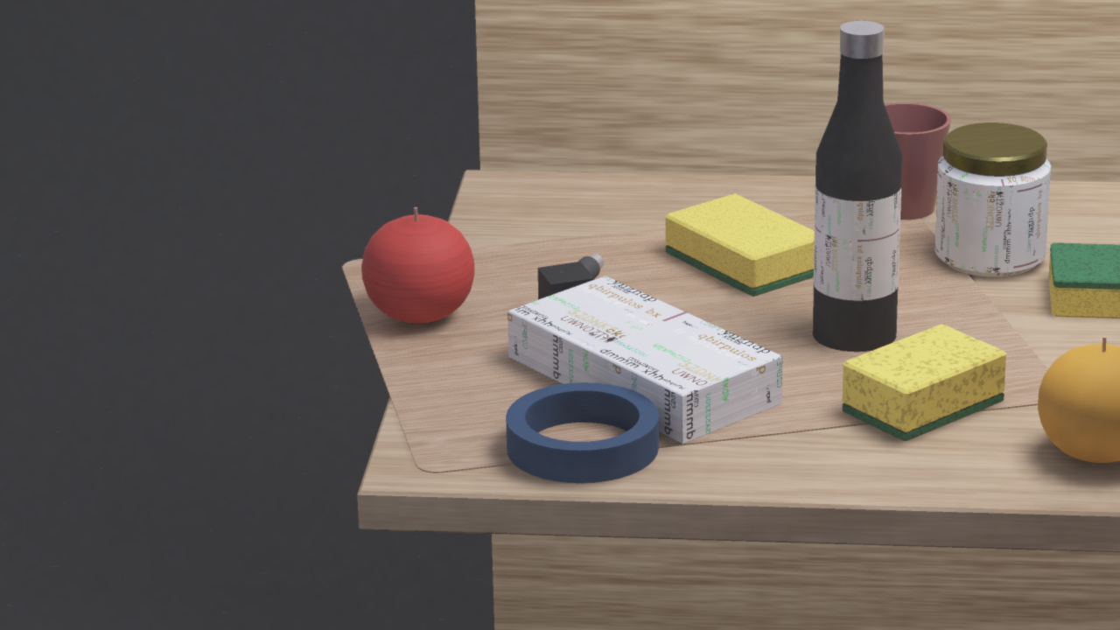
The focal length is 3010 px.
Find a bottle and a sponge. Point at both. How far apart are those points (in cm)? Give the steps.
Bottle: at (857, 205), depth ≈ 208.4 cm
Sponge: at (923, 381), depth ≈ 199.8 cm
Gap in the image plane ≈ 12.5 cm
Depth gap = 208.4 − 199.8 = 8.6 cm
Distance = √(gap in the image plane² + depth gap²) = √(12.5² + 8.6²) = 15.2 cm
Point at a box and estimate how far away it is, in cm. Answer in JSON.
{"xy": [647, 355], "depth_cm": 204.5}
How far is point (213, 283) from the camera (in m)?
4.23
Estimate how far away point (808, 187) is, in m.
2.42
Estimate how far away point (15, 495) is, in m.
3.65
